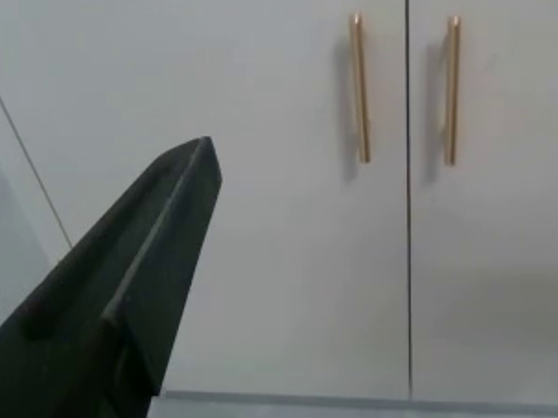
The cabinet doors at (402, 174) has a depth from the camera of 0.621 metres.
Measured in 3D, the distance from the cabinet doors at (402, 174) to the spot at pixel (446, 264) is 0.149 metres.
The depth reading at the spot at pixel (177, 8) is 0.541 metres.
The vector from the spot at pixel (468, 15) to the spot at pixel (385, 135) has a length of 0.150 metres.
